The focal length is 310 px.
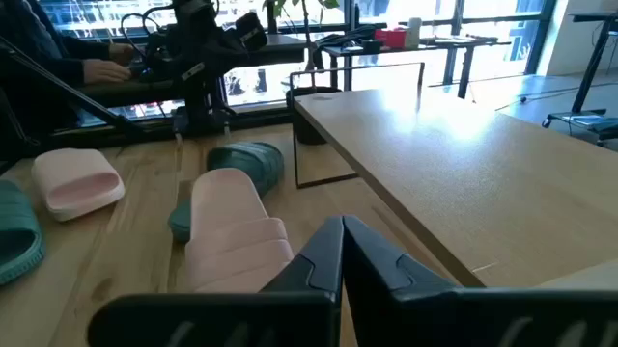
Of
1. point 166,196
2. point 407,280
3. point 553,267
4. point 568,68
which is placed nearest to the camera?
point 407,280

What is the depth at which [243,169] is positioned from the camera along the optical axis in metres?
0.477

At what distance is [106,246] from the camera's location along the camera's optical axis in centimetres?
39.4

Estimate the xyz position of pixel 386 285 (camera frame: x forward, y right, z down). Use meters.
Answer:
(0.061, 0.014, 0.022)

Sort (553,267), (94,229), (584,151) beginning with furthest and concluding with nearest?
(94,229) > (584,151) > (553,267)

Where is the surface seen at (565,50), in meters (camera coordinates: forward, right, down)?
(3.886, 3.137, -1.560)

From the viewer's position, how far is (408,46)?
7.808 ft

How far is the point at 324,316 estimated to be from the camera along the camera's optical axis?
3.6cm

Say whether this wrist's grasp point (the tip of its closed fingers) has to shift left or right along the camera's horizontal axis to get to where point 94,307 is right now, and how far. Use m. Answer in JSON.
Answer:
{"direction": "left", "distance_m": 0.231}

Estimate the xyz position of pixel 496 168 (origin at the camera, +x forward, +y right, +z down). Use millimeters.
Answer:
(235, 137, -5)

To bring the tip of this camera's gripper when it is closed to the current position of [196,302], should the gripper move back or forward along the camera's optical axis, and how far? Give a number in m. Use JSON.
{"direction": "back", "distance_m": 0.074}

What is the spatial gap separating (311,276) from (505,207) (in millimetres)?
174

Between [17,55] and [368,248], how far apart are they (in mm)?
801

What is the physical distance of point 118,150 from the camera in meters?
0.666

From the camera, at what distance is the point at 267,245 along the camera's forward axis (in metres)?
0.302

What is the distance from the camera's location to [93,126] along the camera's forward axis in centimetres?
72.5

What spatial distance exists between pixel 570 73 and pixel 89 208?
5.339 m

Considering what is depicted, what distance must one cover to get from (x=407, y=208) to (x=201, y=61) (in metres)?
0.502

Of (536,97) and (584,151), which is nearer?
(584,151)

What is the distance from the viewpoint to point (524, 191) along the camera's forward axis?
21.1cm

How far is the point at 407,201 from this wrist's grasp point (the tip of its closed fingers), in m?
0.098

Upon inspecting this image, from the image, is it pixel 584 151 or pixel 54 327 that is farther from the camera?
pixel 54 327

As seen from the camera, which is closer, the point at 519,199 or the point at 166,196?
the point at 519,199

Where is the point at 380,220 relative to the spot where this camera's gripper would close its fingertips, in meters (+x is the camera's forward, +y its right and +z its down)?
(0.321, 0.080, 0.044)

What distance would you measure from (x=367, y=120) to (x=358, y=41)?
2336 mm

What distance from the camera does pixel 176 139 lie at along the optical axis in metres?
0.721

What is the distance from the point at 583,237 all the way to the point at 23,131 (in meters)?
0.900
